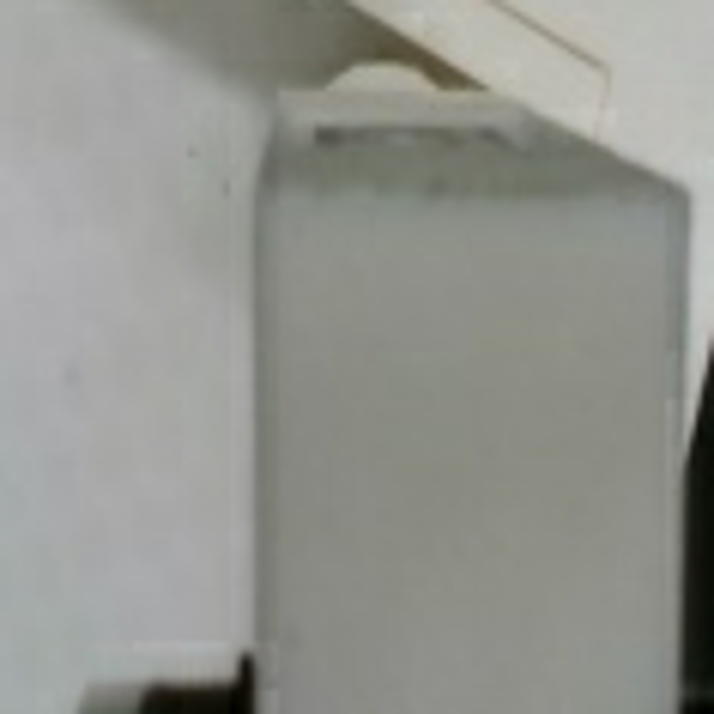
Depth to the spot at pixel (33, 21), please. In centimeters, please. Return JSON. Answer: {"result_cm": 16.6}
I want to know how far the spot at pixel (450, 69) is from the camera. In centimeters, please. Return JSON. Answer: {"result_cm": 13.4}
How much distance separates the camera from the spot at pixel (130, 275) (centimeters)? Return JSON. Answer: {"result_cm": 16.8}
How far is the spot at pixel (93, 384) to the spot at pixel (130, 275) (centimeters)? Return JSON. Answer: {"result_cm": 1.3}
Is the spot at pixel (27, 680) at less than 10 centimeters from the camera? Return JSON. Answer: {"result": false}
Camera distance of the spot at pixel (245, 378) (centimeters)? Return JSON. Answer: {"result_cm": 16.7}
